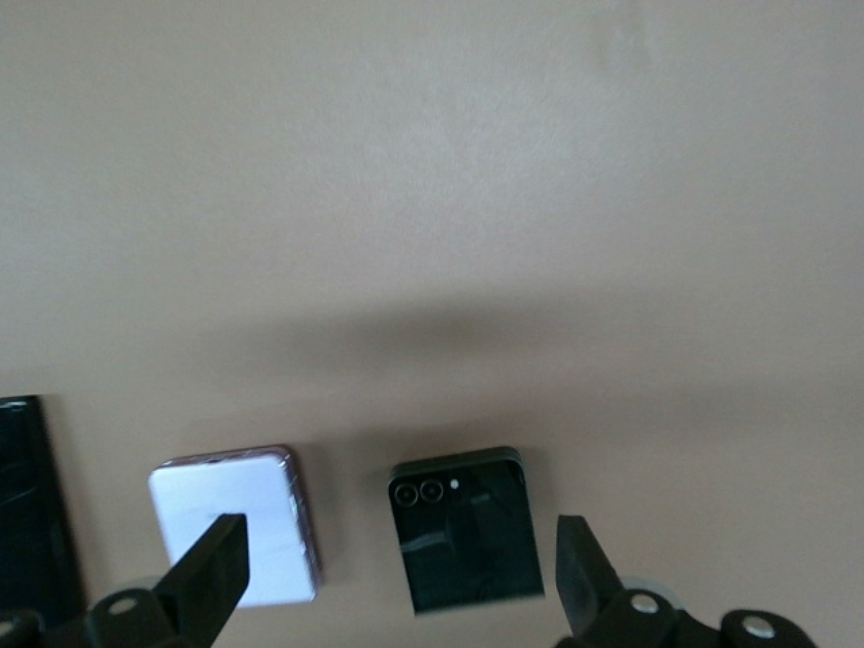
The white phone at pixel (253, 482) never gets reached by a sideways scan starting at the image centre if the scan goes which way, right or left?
right
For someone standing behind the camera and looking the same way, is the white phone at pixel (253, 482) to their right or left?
left
